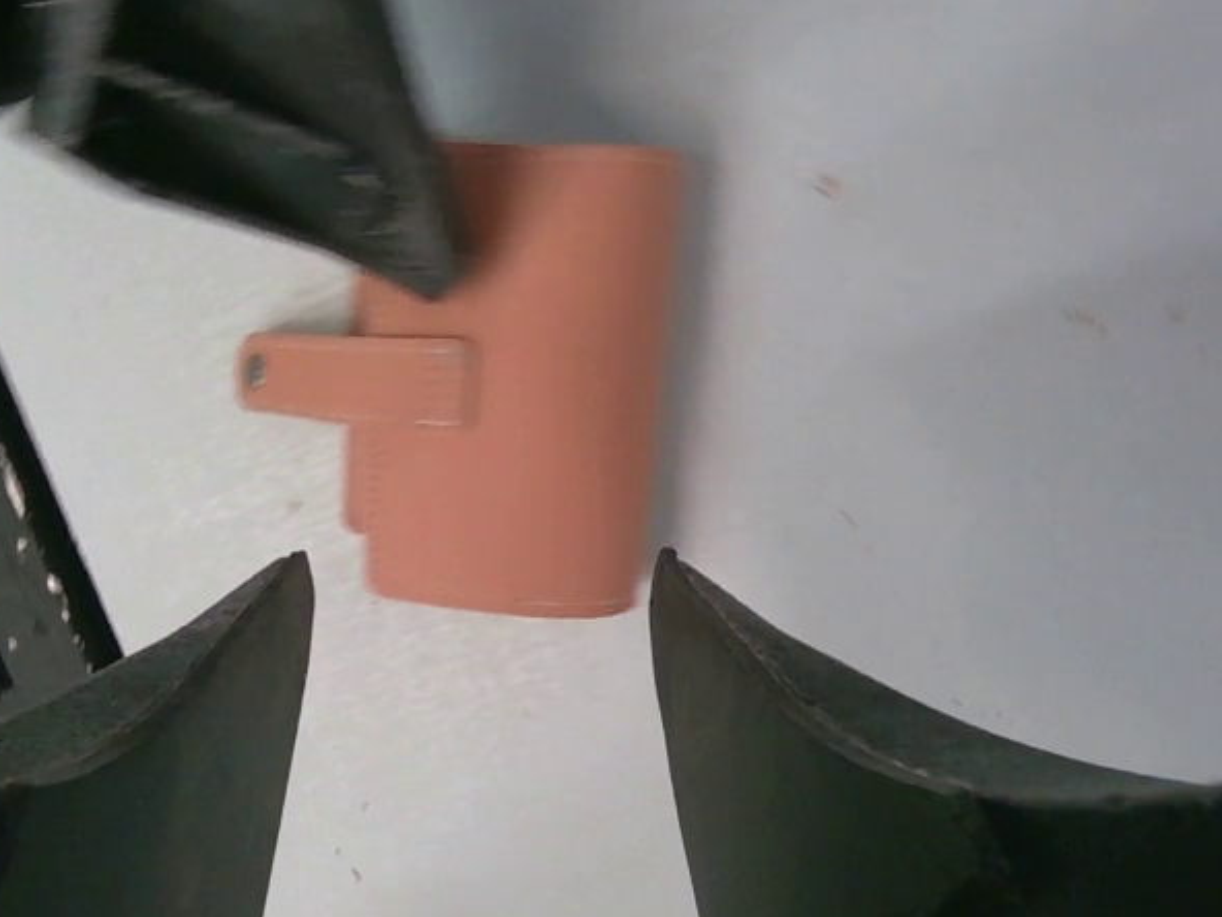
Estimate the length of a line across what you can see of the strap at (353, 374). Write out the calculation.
True span: about 2.0 cm
Opposite edges: (352, 422), (355, 337)
Span in pixels = sqrt((355 - 352)^2 + (422 - 337)^2) = 85 px
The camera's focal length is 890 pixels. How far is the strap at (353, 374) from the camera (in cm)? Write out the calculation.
Depth = focal length * true span / span in pixels = 890 * 2.0 / 85 = 20.9 cm
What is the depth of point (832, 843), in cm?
7.4
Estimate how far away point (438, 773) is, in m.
0.26
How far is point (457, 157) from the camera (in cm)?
19.2
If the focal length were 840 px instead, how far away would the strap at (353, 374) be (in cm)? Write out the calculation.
Depth = focal length * true span / span in pixels = 840 * 2.0 / 85 = 19.8 cm
